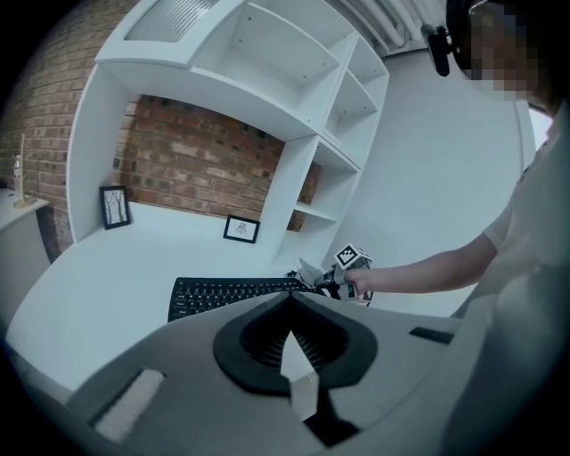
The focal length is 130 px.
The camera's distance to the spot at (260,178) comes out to 66.1 cm.
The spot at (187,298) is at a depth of 23.5 cm.
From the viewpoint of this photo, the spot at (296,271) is 55.1 cm away.
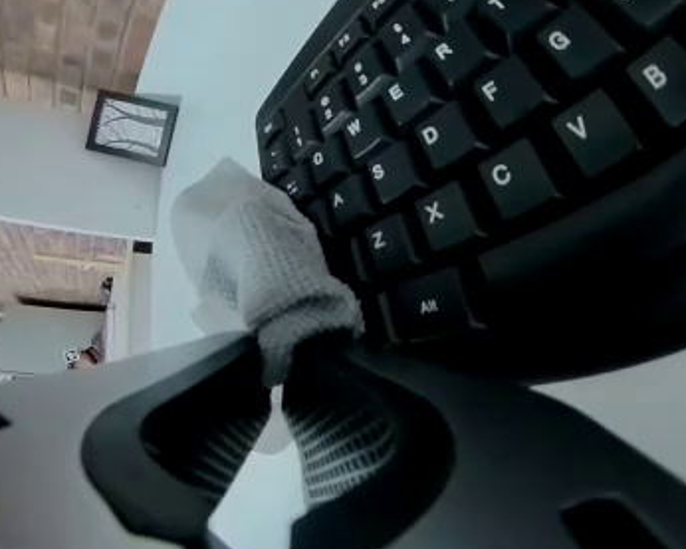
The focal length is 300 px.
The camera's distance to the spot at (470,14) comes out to 6.1 cm.
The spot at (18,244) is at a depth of 87.9 cm.
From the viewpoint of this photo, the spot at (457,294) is 7.8 cm away.
